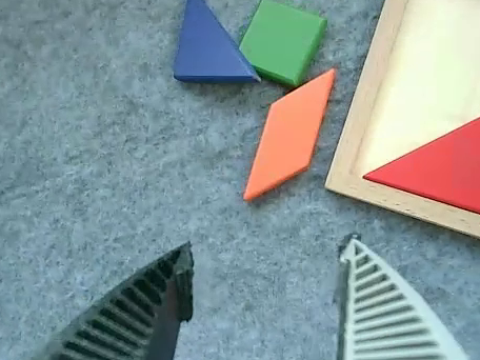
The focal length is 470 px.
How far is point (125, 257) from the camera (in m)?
0.248
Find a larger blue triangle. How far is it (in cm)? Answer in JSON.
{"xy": [207, 56], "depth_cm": 23.3}
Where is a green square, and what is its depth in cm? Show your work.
Pixel: (282, 38)
Opposite edges: (267, 77), (293, 8)
Apparent size = √((293 − 267)² + (77 − 8)²) = 74 px
Physical size ≈ 3.6 cm
Distance = focal length × physical size ÷ apparent size = 470 × 3.6 ÷ 74 = 22.9 cm
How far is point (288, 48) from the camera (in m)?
0.229
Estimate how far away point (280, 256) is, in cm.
23.0
